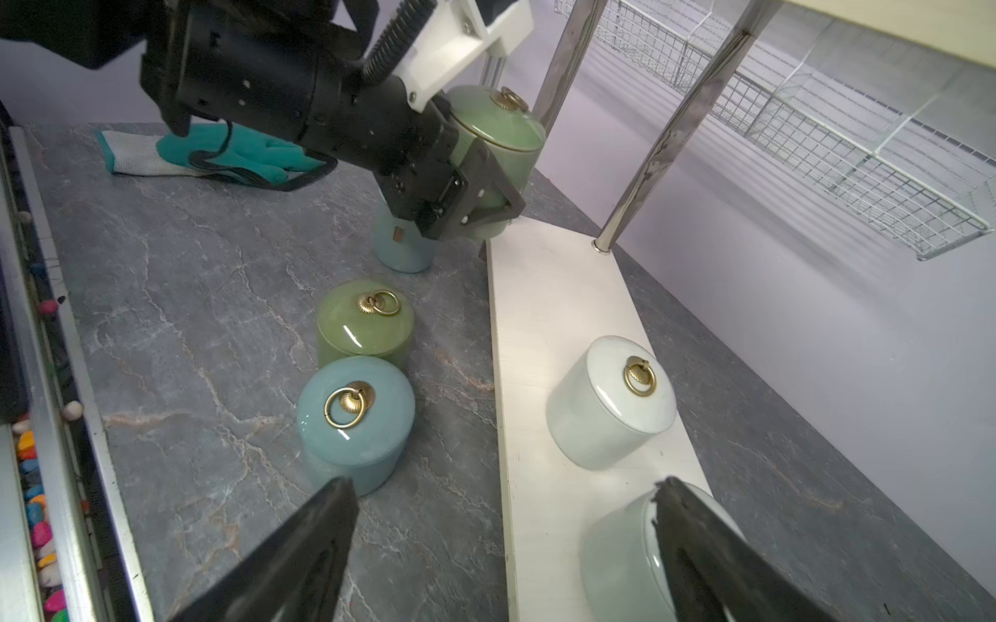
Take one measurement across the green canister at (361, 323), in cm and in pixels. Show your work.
Real size ≈ 7.4 cm
Edges: (317, 323), (413, 323)
Size in the image = 413 − 317 = 96 px
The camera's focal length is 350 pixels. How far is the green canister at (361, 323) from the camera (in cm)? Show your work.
Distance = focal length × real size ÷ size in the image = 350 × 7.4 ÷ 96 = 27.0 cm
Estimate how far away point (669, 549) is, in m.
0.086
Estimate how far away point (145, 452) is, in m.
0.243
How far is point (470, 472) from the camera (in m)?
0.316
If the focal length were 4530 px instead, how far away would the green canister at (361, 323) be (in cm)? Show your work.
Distance = focal length × real size ÷ size in the image = 4530 × 7.4 ÷ 96 = 349.2 cm
